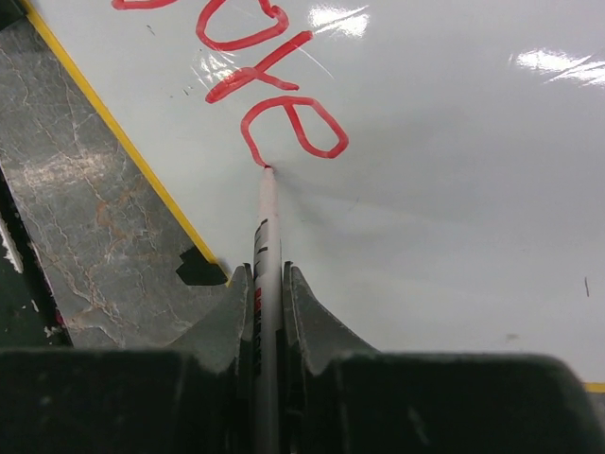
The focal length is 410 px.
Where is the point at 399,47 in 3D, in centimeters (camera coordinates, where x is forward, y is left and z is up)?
(13.9, -3.2, 6.0)

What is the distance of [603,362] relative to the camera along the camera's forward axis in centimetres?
19.7

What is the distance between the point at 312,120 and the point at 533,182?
85 mm

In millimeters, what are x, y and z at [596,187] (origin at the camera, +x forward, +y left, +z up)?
(151, -104, 14)

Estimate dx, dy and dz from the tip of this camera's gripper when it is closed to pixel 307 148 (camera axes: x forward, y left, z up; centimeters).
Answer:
(2.0, -1.3, 5.0)

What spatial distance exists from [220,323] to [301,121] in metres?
0.10

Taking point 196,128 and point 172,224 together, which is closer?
point 196,128

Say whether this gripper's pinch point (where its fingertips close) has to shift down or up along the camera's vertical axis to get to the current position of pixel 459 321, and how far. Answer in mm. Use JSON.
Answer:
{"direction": "down", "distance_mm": 30}

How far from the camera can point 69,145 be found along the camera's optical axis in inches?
8.22

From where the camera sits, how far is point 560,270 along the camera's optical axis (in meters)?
0.17

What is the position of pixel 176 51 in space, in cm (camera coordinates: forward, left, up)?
(15.7, 5.0, 6.9)

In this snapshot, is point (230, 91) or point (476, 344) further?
point (476, 344)

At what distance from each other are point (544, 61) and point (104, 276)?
23.8 cm

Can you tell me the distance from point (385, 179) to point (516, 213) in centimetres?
5.2

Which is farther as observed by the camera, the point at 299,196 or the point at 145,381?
the point at 299,196

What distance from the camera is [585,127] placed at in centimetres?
14.1

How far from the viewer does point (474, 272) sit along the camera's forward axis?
0.19m

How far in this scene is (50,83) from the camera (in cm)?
19.6

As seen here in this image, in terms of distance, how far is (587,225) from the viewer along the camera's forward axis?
16.0cm

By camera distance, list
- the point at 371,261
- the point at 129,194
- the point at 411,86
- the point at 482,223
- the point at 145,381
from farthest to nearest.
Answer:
the point at 129,194
the point at 371,261
the point at 482,223
the point at 411,86
the point at 145,381

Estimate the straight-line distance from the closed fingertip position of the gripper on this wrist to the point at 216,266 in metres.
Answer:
0.09

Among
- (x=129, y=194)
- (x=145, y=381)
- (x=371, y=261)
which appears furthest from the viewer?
(x=129, y=194)

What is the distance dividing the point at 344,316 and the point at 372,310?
0.02 meters

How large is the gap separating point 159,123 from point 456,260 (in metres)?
0.15

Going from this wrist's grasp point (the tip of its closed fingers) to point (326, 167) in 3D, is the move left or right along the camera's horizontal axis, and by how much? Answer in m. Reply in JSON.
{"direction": "right", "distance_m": 0.021}

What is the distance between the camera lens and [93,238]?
0.754 ft

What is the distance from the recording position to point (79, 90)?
201mm
